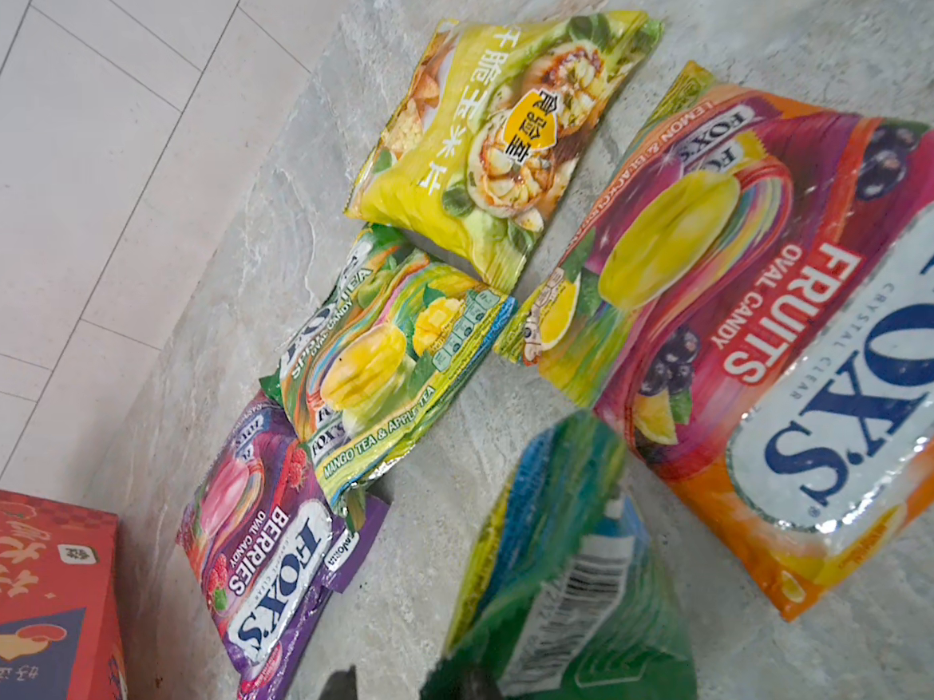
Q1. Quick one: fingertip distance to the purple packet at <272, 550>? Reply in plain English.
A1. My estimate: 22.4 centimetres.

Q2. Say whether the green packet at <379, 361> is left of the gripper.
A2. Yes

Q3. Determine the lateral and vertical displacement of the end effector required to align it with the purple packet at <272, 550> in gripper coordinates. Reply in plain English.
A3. The sideways and vertical offset from the gripper's axis to the purple packet at <272, 550> is 8.1 centimetres to the left and 12.5 centimetres down.

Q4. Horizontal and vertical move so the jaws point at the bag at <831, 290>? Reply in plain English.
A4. Roughly 12.2 centimetres to the right and 4.0 centimetres up.

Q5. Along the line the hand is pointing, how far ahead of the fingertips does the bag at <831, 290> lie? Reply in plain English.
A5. Roughly 9.1 centimetres.

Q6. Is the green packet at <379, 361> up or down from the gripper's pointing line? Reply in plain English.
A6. In the end effector's frame, pointing straight at the green packet at <379, 361> requires the gripper to move down.

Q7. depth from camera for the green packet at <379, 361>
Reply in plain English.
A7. Close to 26.8 centimetres.

